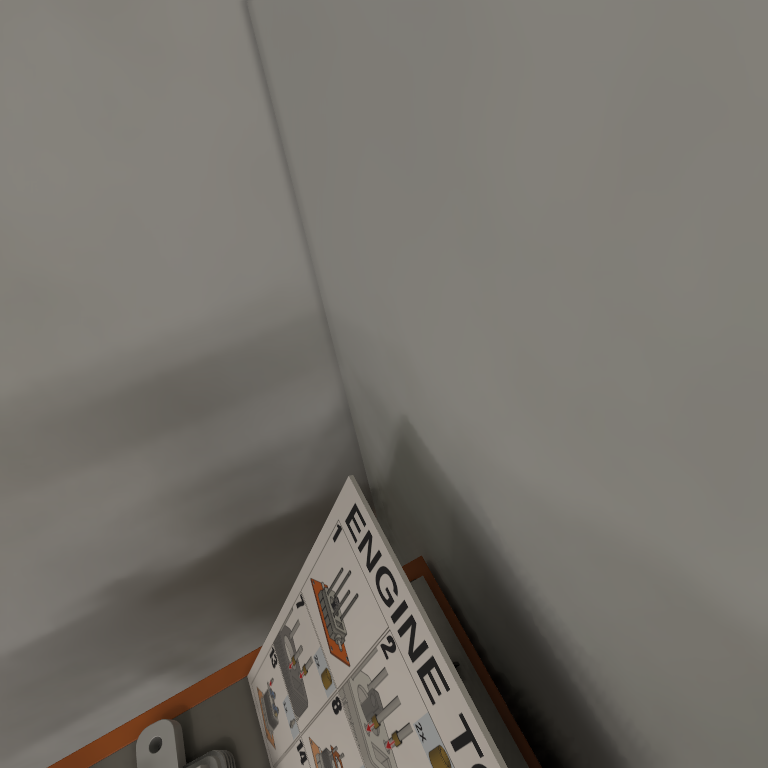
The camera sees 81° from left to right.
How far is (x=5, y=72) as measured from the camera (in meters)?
0.231

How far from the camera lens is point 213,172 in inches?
12.13

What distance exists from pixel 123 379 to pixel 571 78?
1.309 ft

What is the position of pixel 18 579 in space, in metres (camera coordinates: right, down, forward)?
(-0.402, 0.215, 0.492)

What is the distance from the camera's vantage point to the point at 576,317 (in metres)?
0.115

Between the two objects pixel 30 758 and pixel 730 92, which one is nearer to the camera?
pixel 730 92

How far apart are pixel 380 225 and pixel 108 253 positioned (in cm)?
21.6

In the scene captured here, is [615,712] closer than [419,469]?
Yes

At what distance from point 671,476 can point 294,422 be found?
45.7 cm

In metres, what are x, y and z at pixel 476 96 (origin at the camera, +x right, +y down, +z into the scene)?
(0.024, -0.074, 0.115)

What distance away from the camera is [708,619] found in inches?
4.61

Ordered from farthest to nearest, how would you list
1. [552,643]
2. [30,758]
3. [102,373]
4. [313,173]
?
1. [30,758]
2. [102,373]
3. [313,173]
4. [552,643]

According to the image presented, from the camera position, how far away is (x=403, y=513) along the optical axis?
516mm

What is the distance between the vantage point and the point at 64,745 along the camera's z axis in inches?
34.02

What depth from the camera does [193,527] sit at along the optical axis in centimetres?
57.8

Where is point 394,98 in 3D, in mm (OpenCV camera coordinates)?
(4, -97, 152)

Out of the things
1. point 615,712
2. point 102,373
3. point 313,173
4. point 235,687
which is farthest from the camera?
point 235,687

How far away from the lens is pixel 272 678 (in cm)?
37.1

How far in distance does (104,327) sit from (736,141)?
0.388m

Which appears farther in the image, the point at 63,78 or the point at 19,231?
the point at 19,231

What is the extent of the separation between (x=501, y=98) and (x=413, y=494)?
0.351 m

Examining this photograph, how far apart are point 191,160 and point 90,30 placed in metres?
0.077

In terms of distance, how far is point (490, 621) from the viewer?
34.4cm
